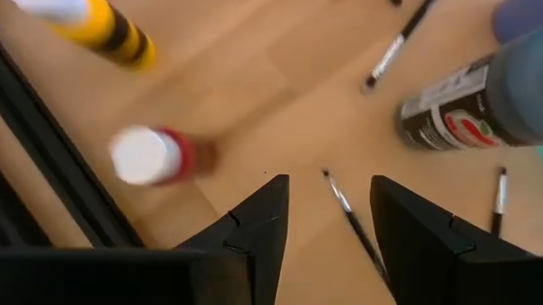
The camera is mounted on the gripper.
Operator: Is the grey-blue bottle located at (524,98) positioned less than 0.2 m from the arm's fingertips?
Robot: Yes
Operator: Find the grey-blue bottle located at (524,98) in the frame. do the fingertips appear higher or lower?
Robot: Lower
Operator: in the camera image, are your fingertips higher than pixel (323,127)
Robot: No
